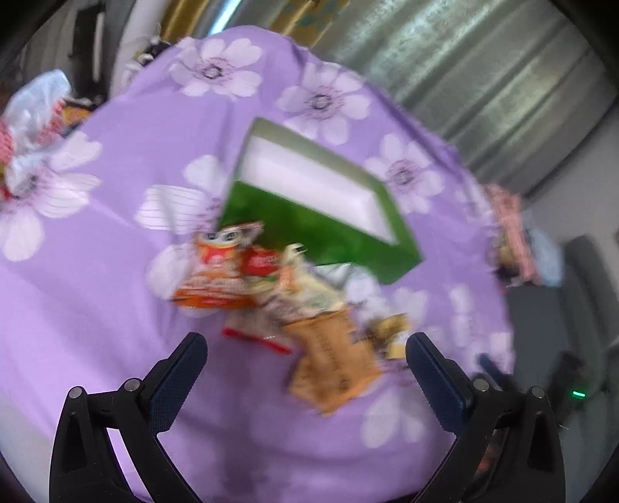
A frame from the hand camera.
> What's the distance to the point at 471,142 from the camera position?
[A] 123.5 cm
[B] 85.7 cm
[B] 85.7 cm
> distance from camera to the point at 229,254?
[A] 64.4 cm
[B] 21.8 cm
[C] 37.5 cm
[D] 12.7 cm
[B] 21.8 cm
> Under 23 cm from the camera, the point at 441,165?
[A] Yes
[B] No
[B] No
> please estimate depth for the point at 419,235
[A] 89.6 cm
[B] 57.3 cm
[B] 57.3 cm
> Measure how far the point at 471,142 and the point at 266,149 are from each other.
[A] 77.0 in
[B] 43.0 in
[B] 43.0 in
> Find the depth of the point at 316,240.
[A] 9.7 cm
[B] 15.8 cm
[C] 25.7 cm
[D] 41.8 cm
[C] 25.7 cm
